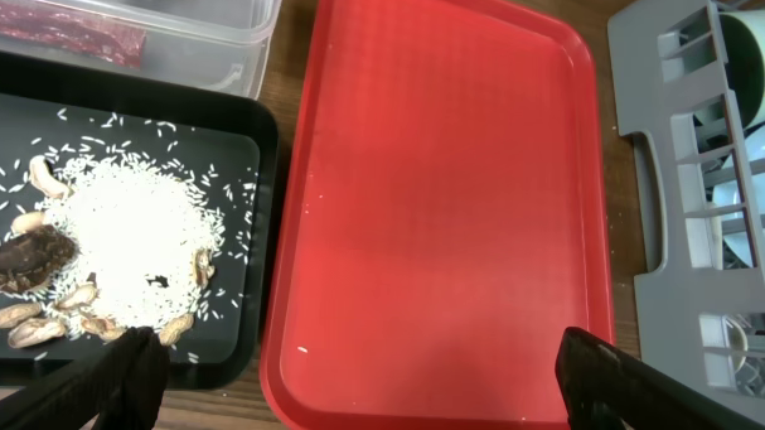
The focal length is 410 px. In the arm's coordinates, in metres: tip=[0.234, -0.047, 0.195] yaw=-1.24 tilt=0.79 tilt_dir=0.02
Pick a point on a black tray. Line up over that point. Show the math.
Black tray: at (18, 87)
Spot straight below the gripper: (274, 332)
Error right in the picture ≈ -0.178 m
Error up in the picture ≈ 0.153 m
Picture right, in the arm's axes = (cos(yaw), sin(yaw)) = (cos(-1.24), sin(-1.24)) = (0.325, -0.946)
Picture up, in the arm's axes = (-sin(yaw), cos(yaw)) = (0.946, 0.325)
Move = error right * picture right + error up * picture up = -0.178 * (0.325, -0.946) + 0.153 * (0.946, 0.325) = (0.087, 0.218) m
New position = tip + move = (0.234, -0.047) + (0.087, 0.218) = (0.321, 0.171) m
Length of the move = sqrt(0.087^2 + 0.218^2) = 0.235 m
Lined up before moving (within 0.02 m)? 0.235 >= 0.02, so no
